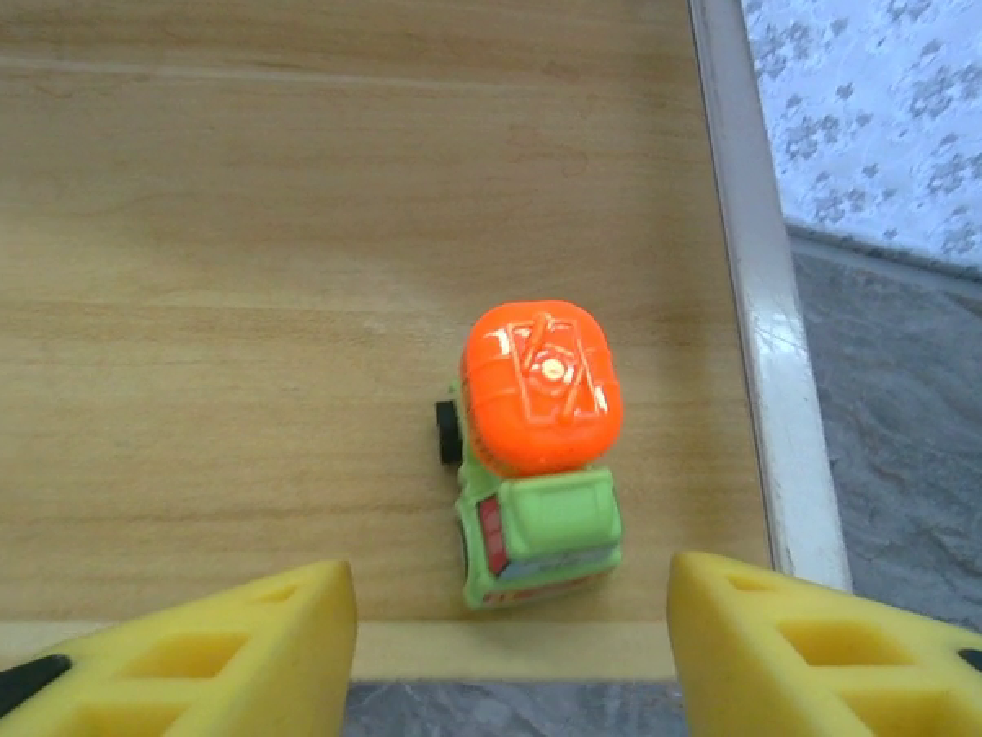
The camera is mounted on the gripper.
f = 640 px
<question>If the orange-top car @ (535, 452) and the white frame rail @ (764, 281) were packed into a tray keeping their left-to-right order from the photo, which end would the orange-top car @ (535, 452) go in, right or left?</question>
<answer>Left.</answer>
<question>If you cut the photo vertically between the white frame rail @ (764, 281) and the orange-top car @ (535, 452), would the orange-top car @ (535, 452) be on the right-hand piece?</question>
<answer>No.</answer>
<question>If y grows downward from the top of the photo, does the white frame rail @ (764, 281) have a bigger y than the orange-top car @ (535, 452)?</question>
<answer>No.</answer>
